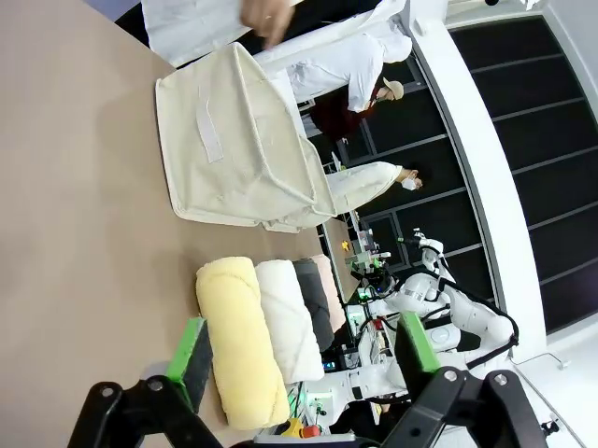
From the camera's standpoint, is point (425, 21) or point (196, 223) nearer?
point (196, 223)

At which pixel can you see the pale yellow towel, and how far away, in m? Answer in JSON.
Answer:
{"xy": [238, 341], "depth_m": 0.377}

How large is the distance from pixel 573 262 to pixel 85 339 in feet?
16.025

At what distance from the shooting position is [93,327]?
0.242m

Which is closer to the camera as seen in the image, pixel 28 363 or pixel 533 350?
pixel 28 363

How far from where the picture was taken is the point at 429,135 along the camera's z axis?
12.907ft

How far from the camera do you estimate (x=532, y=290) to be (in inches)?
136.81

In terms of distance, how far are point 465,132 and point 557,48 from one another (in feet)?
6.971

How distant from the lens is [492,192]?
3.659 metres

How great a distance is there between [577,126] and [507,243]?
6.459ft

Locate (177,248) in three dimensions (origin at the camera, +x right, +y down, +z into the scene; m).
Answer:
(-0.150, 0.024, 0.399)

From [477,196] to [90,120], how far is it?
419.6 centimetres

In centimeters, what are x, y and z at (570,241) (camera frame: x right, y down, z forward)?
(350.5, 15.5, 337.1)

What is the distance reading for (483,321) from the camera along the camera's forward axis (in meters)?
0.970

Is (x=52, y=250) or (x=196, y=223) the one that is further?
(x=196, y=223)

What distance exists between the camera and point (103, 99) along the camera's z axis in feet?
1.058

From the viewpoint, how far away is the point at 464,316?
1033mm

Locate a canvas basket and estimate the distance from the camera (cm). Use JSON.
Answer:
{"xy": [234, 140], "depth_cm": 39.4}

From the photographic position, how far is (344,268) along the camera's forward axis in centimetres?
244.2
